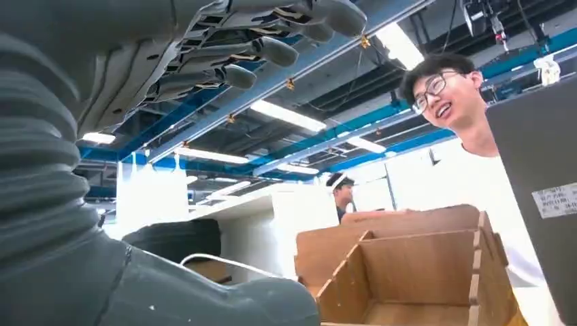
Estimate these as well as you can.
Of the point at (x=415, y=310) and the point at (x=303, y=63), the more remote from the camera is the point at (x=303, y=63).
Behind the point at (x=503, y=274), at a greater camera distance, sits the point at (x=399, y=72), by 313cm.
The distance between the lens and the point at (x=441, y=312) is 21cm.
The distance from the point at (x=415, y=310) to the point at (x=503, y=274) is 7cm.
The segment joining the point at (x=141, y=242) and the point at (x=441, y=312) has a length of 71cm.
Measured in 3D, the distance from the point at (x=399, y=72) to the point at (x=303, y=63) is 121cm.
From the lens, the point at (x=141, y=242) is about 72cm away.
